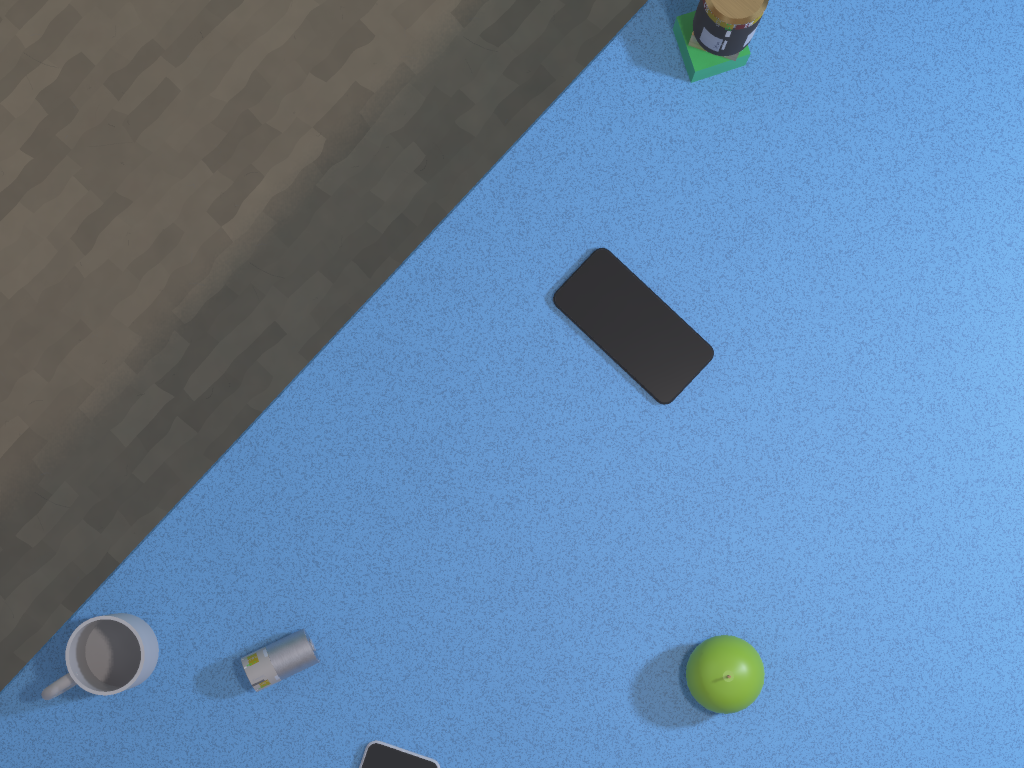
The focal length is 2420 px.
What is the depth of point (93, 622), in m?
2.080
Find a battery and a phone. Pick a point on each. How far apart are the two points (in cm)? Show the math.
Battery: pixel (280, 660), depth: about 210.5 cm
Phone: pixel (633, 326), depth: about 214.9 cm
Offset in the image plane: about 42.6 cm
Depth offset = 214.9 - 210.5 = 4.4 cm
Distance = sqrt(offset in the image plane^2 + depth offset^2) = sqrt(42.6^2 + 4.4^2) = 42.8 cm
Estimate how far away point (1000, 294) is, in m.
2.159
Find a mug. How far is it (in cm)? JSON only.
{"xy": [108, 656], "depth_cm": 213.4}
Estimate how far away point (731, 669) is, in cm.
207.5
